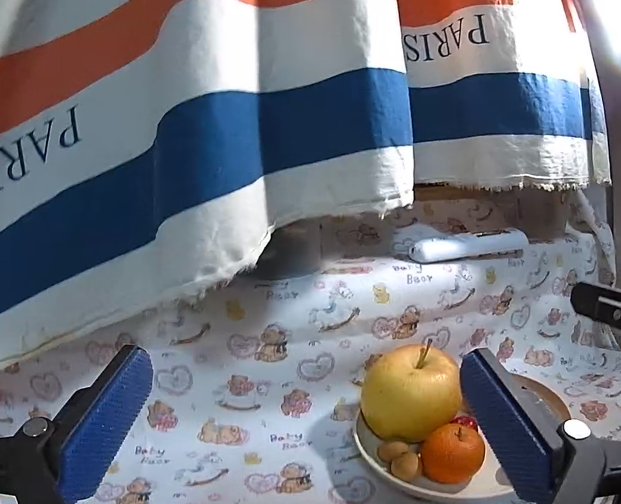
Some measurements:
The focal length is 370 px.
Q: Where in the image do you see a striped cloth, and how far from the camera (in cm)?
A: (x=186, y=113), 20.0 cm
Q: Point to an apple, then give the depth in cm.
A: (x=410, y=399), 25.9 cm
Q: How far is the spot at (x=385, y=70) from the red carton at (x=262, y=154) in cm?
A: no red carton in view
